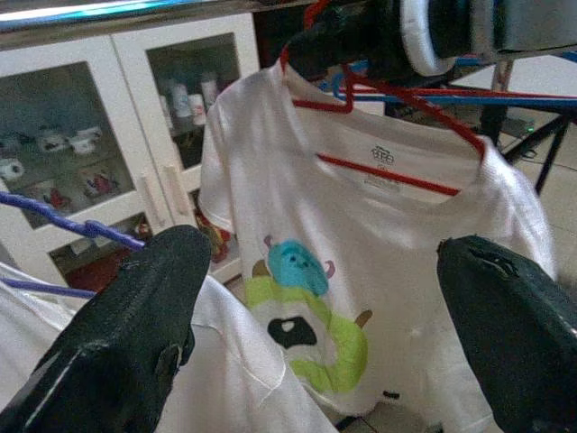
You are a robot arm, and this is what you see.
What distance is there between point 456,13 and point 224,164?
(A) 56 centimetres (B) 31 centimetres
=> B
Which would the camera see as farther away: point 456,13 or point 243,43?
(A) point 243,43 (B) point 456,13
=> A
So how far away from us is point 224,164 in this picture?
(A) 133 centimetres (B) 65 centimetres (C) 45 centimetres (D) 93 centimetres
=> C
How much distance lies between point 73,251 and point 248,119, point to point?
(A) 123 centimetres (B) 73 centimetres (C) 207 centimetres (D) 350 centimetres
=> B
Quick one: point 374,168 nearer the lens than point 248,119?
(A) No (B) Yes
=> B
